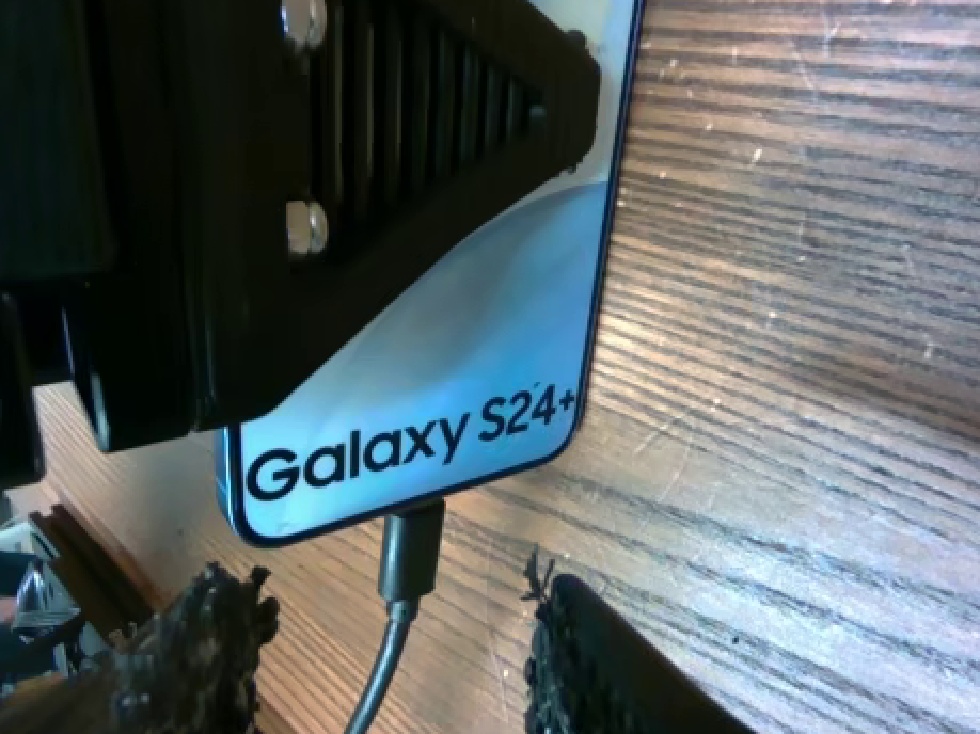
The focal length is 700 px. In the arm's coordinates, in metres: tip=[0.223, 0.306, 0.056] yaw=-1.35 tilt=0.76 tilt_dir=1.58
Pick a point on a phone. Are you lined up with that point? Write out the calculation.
Phone: at (440, 406)
Going straight down, the gripper lands at: (628, 458)
Offset right in the picture ≈ -0.020 m
Offset up in the picture ≈ 0.016 m
Picture right, in the arm's axes = (cos(yaw), sin(yaw)) = (cos(-1.35), sin(-1.35)) = (0.219, -0.976)
Picture up, in the arm's axes = (-sin(yaw), cos(yaw)) = (0.976, 0.219)
Move = offset right · picture right + offset up · picture up = -0.020 · (0.219, -0.976) + 0.016 · (0.976, 0.219) = (0.011, 0.023) m
New position = tip + move = (0.223, 0.306) + (0.011, 0.023) = (0.234, 0.329) m
Length of the move = √(0.011² + 0.023²) = 0.025 m
Lined up (within 0.02 m)? 0.025 ≥ 0.02, so no
